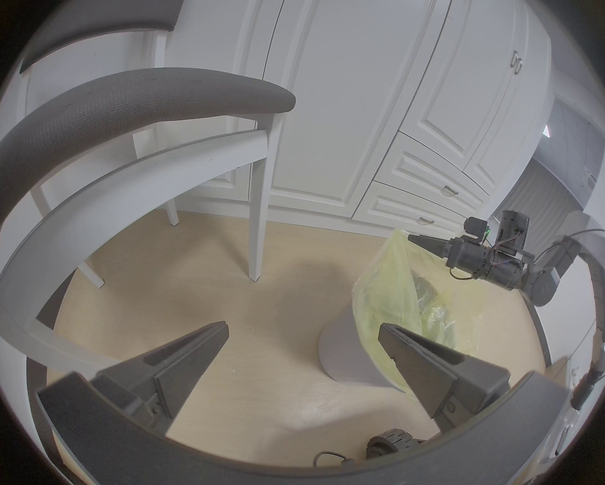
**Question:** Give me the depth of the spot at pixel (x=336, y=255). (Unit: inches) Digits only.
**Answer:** 24.3

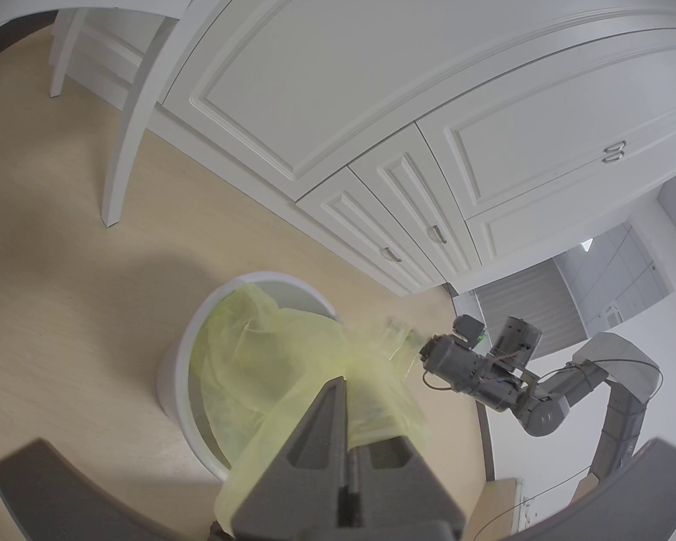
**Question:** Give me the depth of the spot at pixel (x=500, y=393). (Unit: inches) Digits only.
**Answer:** 9.1

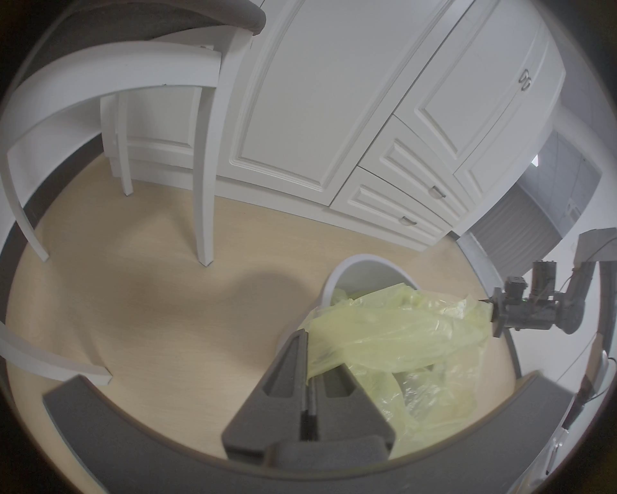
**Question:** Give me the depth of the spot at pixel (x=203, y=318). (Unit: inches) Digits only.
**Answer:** 11.2

